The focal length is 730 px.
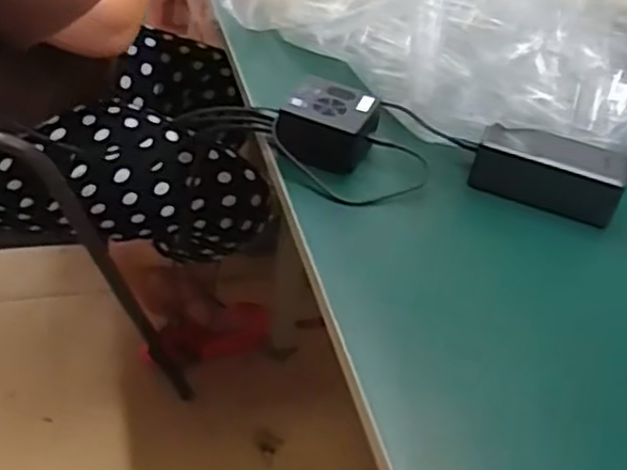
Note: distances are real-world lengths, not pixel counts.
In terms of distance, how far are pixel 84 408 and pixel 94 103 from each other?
0.58 metres

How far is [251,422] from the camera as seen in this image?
4.297ft

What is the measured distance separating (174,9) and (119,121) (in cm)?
107.5

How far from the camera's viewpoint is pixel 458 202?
2.265 ft

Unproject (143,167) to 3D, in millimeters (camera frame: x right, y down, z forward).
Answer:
(-238, -95, 1015)

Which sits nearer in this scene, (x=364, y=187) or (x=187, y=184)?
(x=364, y=187)

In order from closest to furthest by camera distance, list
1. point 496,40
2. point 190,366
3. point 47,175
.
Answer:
point 496,40 < point 47,175 < point 190,366

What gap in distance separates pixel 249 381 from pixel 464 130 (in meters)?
0.75

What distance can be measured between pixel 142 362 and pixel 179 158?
0.51 meters

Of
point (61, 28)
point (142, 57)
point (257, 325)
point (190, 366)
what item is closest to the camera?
point (61, 28)

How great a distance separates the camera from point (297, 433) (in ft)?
4.18

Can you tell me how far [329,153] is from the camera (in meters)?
0.67

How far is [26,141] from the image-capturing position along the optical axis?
958mm

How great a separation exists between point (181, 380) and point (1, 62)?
26.81 inches

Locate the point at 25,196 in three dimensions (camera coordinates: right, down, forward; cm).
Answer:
(-40.4, -5.5, 101.2)

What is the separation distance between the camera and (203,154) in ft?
3.35

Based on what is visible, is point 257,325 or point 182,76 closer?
point 182,76

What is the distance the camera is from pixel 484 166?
0.67m

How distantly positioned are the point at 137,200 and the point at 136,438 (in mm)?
526

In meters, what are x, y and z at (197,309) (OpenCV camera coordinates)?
(-0.211, 0.135, 1.317)

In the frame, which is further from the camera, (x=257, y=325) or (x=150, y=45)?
(x=257, y=325)

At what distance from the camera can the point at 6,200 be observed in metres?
1.02

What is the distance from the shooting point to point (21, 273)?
1.50m
